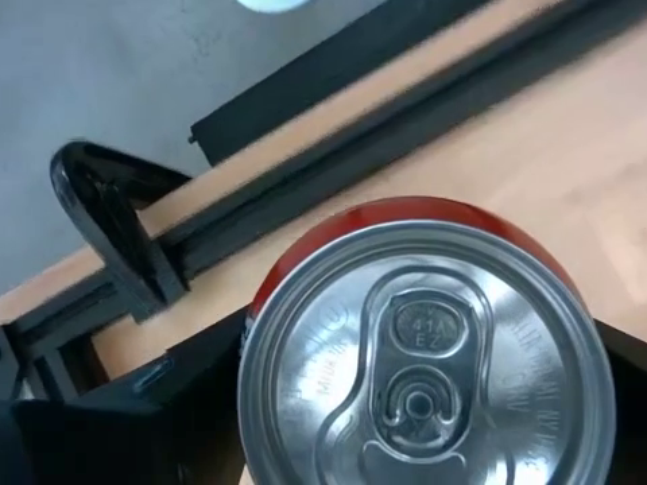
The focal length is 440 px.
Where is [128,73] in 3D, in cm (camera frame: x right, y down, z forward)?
(-50.5, -44.0, 116.2)

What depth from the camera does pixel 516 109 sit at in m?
0.18

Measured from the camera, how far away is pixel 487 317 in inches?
2.58

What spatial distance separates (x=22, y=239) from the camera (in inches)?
47.75

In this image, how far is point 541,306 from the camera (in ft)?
0.21

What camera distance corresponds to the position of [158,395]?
2.49 inches

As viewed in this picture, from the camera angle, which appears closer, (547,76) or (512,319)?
(512,319)

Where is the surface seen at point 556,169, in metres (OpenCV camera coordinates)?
(0.095, -0.030, 0.173)

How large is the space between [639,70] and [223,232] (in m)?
0.18

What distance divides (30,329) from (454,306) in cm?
19.4

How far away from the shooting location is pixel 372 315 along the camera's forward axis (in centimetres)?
6.8

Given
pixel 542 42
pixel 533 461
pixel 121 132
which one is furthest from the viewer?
pixel 121 132

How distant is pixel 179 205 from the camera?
0.625ft

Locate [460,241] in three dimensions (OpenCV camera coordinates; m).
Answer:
(0.021, 0.000, 0.065)

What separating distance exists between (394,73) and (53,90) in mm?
1324

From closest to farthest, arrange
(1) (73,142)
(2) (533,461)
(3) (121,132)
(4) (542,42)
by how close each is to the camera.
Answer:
1. (2) (533,461)
2. (4) (542,42)
3. (1) (73,142)
4. (3) (121,132)

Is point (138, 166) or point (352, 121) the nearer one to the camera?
point (352, 121)

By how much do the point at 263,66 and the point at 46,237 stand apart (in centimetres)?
73.2

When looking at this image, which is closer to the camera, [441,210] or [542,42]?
[441,210]

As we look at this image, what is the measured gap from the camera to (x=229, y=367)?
0.261ft

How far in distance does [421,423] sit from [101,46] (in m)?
1.38

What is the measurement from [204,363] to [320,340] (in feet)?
0.07

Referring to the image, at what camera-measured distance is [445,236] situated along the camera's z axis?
6.6 centimetres
